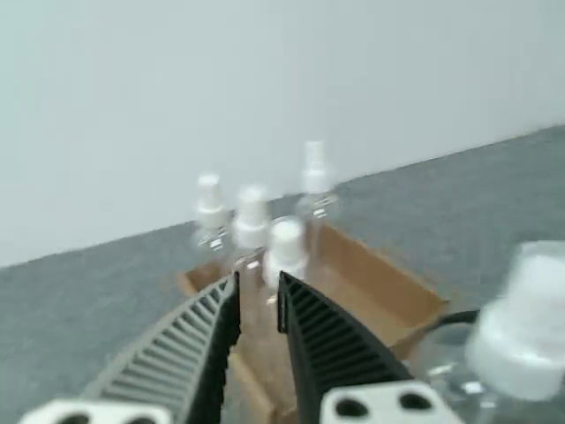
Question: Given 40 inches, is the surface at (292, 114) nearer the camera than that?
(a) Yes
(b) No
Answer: a

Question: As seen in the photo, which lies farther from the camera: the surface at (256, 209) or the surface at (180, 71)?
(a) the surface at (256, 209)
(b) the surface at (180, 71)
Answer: b

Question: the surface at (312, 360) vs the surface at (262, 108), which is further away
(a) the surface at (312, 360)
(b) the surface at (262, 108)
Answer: b

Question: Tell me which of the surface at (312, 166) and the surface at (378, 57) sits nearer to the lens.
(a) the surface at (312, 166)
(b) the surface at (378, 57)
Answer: a

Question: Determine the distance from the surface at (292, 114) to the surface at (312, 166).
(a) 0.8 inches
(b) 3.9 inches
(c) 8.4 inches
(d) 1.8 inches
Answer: c

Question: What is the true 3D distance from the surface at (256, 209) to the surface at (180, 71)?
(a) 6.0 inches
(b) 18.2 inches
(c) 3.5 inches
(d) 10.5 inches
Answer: d

